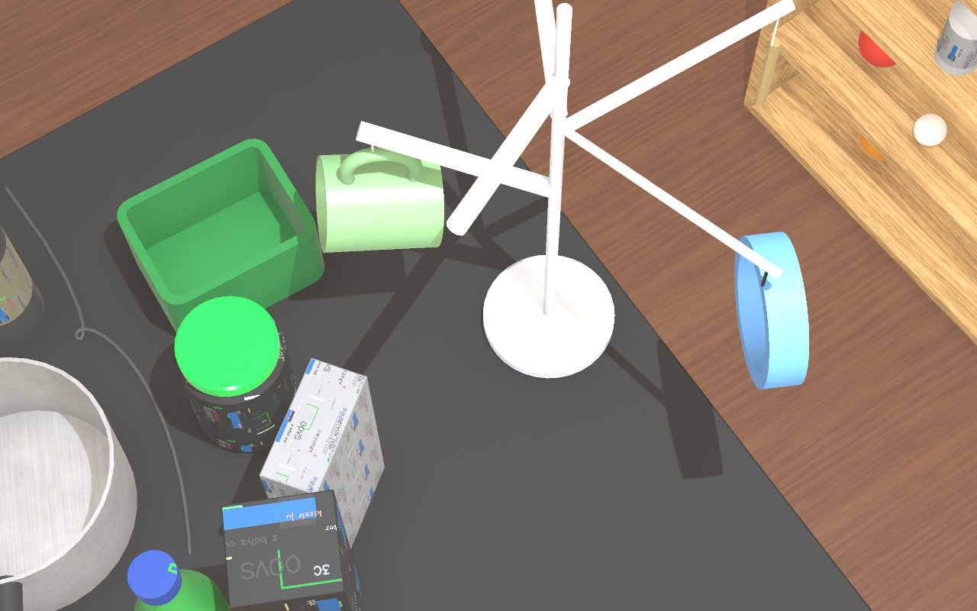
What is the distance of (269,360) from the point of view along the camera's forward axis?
3.920ft

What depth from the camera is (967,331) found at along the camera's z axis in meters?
2.345

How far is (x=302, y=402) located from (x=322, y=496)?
7.7 cm

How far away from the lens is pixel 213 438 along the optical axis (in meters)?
1.285

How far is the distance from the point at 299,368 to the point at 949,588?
119.6cm

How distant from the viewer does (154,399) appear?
131.2cm

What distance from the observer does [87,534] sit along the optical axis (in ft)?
3.856

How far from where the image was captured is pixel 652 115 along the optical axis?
251.0 centimetres

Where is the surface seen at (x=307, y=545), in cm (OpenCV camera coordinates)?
(-11.3, 15.0, 105.7)

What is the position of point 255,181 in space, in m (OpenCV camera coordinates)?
(-0.189, -0.101, 1.373)

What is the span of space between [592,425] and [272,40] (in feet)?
1.453

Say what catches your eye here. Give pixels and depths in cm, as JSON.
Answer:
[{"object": "jar", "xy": [235, 372], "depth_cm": 119.1}, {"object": "bin", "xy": [224, 233], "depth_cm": 137.3}]

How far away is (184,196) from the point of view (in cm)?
133.4

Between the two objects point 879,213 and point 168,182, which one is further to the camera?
point 879,213

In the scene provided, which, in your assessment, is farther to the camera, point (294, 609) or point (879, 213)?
point (879, 213)

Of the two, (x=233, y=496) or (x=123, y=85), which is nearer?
(x=233, y=496)

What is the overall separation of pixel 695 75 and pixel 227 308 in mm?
1459

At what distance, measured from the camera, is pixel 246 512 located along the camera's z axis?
1067 millimetres
